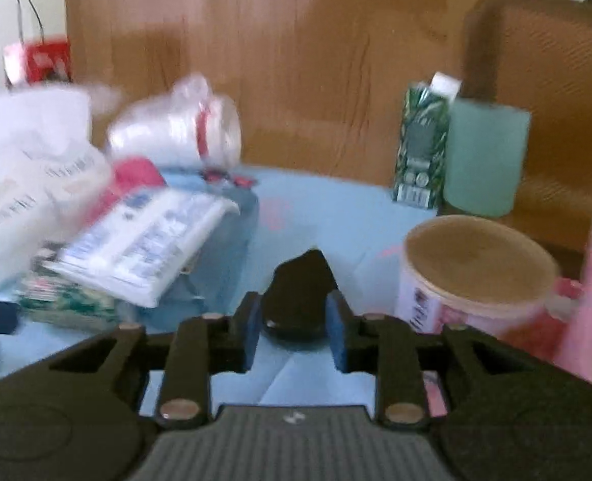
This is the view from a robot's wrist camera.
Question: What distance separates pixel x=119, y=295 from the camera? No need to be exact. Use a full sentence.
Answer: The scene depth at pixel x=119, y=295 is 179 millimetres.

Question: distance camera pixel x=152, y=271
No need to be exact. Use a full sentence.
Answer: From the viewpoint of this photo, pixel x=152, y=271 is 184 millimetres away.

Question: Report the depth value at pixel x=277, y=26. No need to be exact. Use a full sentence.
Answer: The photo places pixel x=277, y=26 at a depth of 387 millimetres.

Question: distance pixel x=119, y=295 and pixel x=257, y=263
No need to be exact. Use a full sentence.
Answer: The straight-line distance between pixel x=119, y=295 and pixel x=257, y=263 is 113 millimetres.

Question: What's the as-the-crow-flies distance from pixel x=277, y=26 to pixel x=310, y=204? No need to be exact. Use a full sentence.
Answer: The actual distance between pixel x=277, y=26 and pixel x=310, y=204 is close to 216 millimetres.

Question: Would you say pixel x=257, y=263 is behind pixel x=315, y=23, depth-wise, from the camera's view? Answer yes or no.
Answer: no

